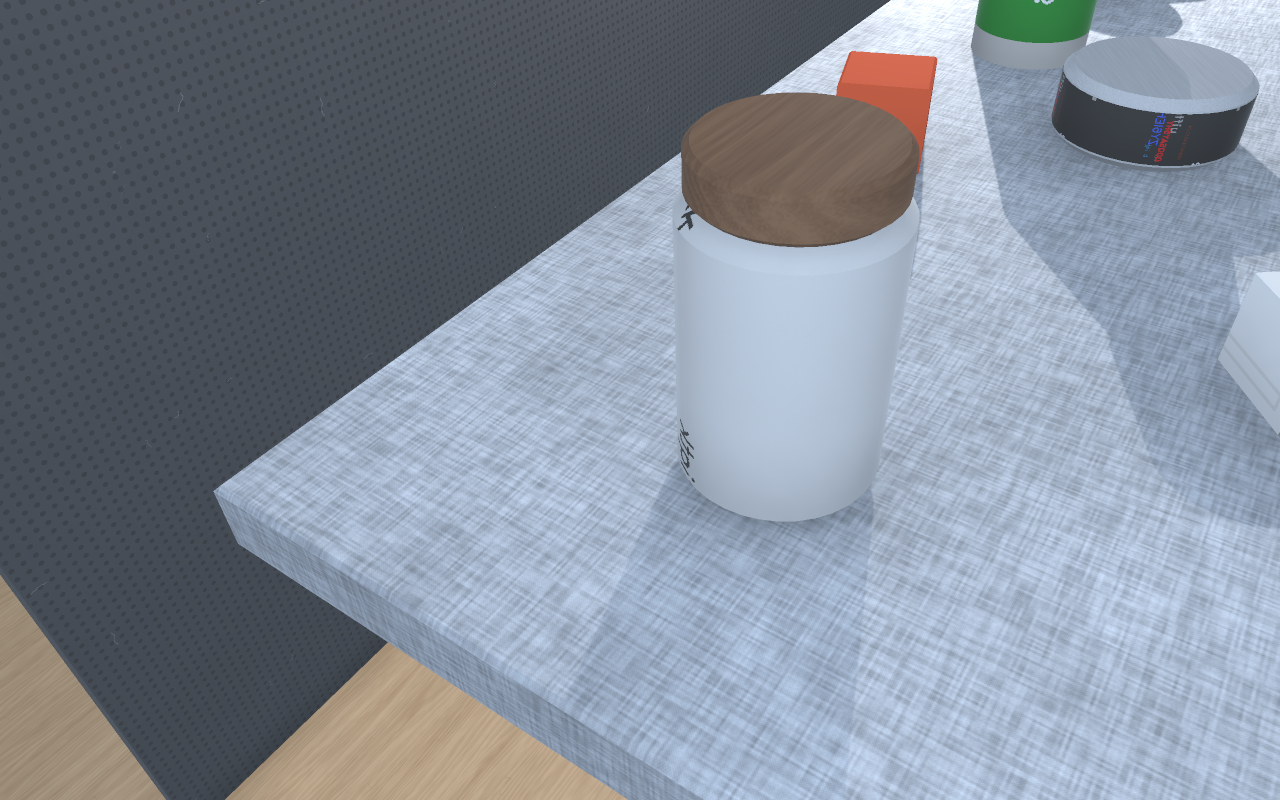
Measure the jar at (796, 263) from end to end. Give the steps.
Real size ≈ 12.1 cm
Endpoints: (796, 92), (796, 520)
Size in pixels = 520 - 92 = 428 px
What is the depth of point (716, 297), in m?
0.244
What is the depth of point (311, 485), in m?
0.314
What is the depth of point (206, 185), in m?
0.672
